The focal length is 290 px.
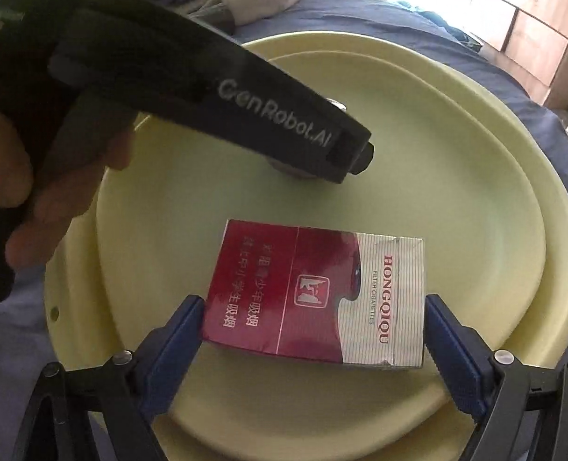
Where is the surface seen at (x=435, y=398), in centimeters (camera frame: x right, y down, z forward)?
(5.9, 6.8, 9.1)

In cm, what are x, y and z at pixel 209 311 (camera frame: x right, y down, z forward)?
(-3.0, 3.3, 11.1)

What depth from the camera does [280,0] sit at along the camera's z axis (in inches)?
11.74

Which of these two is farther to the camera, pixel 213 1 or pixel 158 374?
pixel 213 1

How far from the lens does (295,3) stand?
12.84 inches

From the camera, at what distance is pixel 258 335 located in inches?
4.09

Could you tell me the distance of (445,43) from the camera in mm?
242

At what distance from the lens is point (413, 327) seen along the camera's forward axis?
0.317ft

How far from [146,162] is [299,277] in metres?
0.122

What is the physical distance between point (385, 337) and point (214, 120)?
9.4 centimetres

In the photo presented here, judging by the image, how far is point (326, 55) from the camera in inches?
7.71

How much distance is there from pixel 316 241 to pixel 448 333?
0.063 meters

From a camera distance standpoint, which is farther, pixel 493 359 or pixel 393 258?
pixel 393 258

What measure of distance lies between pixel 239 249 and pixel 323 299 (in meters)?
0.041

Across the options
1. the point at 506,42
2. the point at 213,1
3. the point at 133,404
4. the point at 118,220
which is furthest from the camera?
the point at 506,42

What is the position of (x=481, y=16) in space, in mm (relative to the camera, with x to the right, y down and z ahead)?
(1091, -1232, 1004)

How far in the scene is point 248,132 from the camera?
8.8 cm

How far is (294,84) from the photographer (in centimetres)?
8.5

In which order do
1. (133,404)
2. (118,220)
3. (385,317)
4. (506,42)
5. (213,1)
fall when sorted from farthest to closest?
(506,42), (213,1), (118,220), (385,317), (133,404)

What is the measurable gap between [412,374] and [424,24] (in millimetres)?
410

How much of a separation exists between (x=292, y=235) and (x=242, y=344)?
0.160 ft

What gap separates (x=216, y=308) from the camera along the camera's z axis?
11.1 cm
